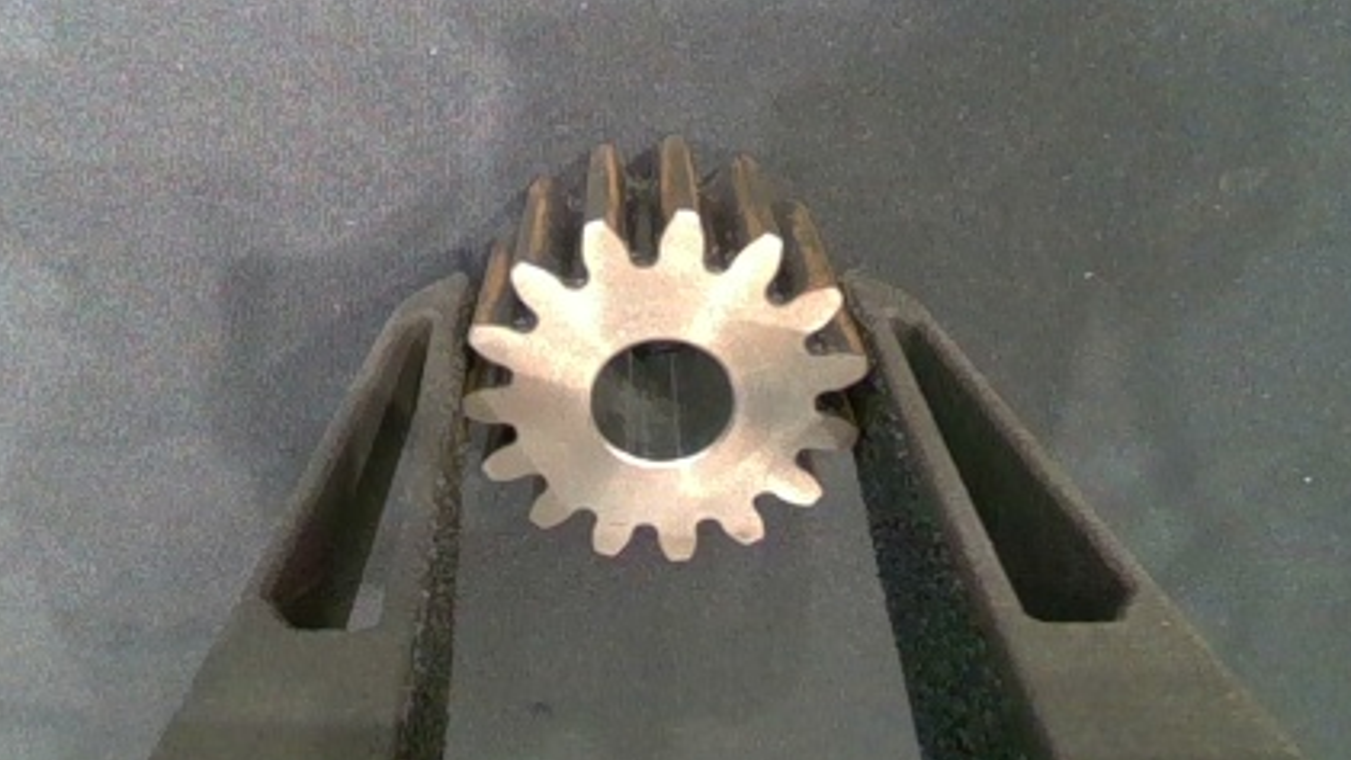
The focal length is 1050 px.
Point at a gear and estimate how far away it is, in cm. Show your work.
Location: (726, 293)
Edge pixels: (477, 311), (838, 389)
Apparent size = sqrt((838 - 477)^2 + (389 - 311)^2) = 369 px
Actual size: about 3.8 cm
Depth = focal length * actual size / apparent size = 1050 * 3.8 / 369 = 10.8 cm
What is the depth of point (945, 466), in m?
0.089
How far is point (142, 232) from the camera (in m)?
0.131
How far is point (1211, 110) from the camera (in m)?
0.116
